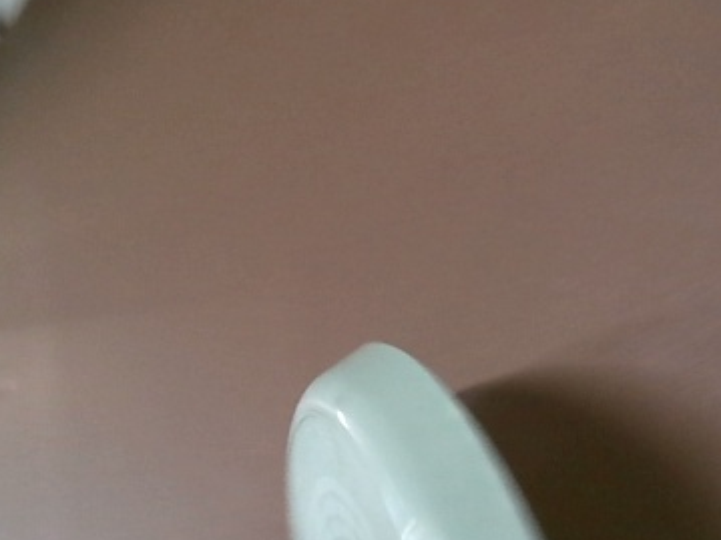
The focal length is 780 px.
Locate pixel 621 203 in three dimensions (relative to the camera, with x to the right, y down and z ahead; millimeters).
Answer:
(86, -22, 250)

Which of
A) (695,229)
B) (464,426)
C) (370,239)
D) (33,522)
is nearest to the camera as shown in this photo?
(464,426)

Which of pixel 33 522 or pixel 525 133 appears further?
pixel 33 522

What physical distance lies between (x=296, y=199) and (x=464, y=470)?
229 millimetres

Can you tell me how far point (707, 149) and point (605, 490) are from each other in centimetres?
11.2

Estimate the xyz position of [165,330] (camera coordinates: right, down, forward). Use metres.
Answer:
(-0.106, 0.034, 0.450)

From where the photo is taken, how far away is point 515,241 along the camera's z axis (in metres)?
0.281

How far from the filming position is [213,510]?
1.299 ft

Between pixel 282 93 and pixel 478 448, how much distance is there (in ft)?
0.868

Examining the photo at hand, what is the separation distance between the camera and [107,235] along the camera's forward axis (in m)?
0.511

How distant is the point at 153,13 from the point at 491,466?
0.414 m

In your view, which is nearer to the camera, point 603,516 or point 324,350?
point 603,516

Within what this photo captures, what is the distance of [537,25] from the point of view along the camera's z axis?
286mm

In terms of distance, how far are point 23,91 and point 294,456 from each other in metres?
0.491

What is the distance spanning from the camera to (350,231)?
1.145ft

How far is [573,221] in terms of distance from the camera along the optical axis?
262 millimetres

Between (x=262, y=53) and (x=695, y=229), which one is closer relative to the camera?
(x=695, y=229)

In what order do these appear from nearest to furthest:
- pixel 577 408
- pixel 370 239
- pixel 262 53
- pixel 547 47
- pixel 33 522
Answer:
1. pixel 577 408
2. pixel 547 47
3. pixel 370 239
4. pixel 262 53
5. pixel 33 522

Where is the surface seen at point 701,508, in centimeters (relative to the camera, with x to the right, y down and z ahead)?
(10.1, 7.1, 21.5)

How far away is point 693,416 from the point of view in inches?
8.72

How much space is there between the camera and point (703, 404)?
0.219 meters

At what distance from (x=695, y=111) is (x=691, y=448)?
10.5cm

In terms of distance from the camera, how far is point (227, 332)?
15.99 inches
